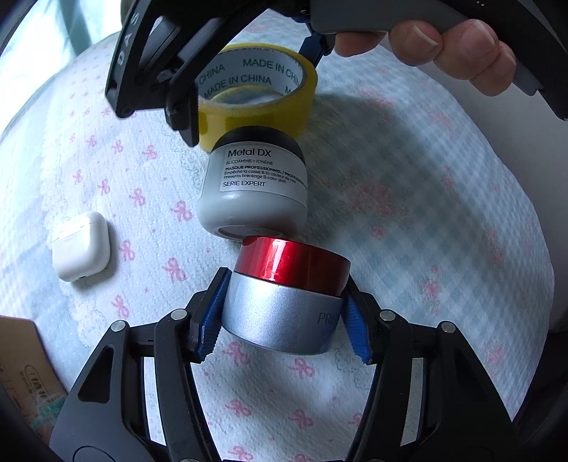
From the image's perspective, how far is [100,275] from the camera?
10.1 cm

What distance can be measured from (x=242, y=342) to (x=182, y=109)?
122mm

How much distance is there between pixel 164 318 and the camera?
6.6cm

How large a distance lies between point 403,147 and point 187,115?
16.5 cm

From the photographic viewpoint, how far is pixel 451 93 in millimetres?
230

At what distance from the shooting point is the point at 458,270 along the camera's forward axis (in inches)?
4.92

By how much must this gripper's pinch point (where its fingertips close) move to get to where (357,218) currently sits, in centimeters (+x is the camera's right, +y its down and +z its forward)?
(4.7, -3.5, 0.3)

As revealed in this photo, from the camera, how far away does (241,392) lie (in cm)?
9.0

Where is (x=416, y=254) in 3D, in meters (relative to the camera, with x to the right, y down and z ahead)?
(0.090, 0.024, 0.128)

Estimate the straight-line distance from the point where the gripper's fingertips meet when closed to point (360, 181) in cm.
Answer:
8.2

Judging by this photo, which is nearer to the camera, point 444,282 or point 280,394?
point 280,394

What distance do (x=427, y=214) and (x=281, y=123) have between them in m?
0.123

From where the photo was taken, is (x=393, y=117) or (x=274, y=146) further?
(x=393, y=117)

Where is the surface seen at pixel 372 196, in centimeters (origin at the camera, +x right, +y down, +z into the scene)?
(6.0, -1.5, 14.1)

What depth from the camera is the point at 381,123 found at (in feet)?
0.548

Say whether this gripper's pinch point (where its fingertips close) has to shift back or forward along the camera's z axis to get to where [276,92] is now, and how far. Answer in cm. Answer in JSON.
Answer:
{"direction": "forward", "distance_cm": 2.9}

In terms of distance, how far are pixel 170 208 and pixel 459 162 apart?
0.261 metres

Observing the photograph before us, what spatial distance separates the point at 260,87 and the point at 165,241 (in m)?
0.143

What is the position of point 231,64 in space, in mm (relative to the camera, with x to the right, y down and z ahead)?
(-38, -113, 128)

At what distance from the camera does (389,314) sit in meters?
0.071

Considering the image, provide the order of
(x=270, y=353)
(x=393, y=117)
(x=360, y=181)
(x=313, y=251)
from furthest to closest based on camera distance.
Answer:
(x=393, y=117) > (x=360, y=181) > (x=270, y=353) > (x=313, y=251)

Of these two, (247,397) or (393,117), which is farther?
(393,117)

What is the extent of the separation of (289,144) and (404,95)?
0.646 ft

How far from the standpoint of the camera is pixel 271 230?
8.9cm

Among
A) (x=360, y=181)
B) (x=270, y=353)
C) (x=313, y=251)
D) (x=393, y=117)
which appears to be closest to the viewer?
(x=313, y=251)

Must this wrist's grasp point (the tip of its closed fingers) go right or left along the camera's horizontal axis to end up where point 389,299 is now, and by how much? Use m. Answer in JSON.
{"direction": "right", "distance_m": 0.065}

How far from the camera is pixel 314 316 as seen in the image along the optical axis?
69mm
